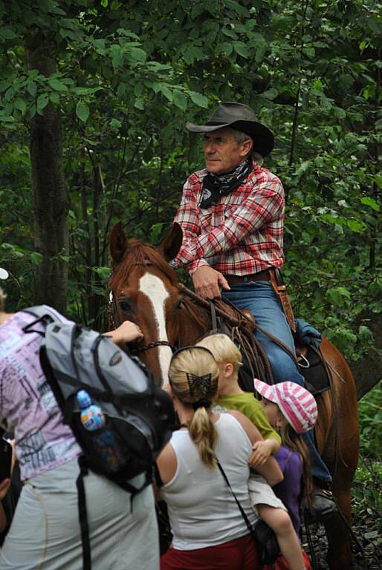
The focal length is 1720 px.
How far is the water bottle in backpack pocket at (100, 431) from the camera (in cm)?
589.1
